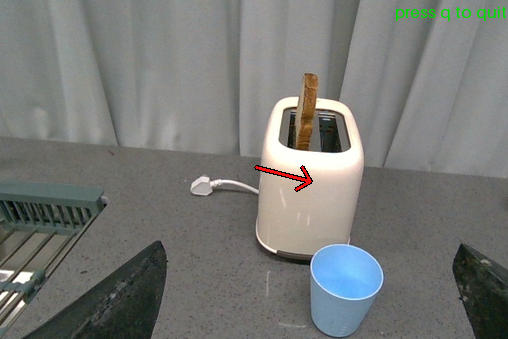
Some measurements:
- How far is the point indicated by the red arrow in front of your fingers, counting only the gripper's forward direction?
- 11.0 inches.
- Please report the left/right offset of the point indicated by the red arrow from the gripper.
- Right 1.3 inches.
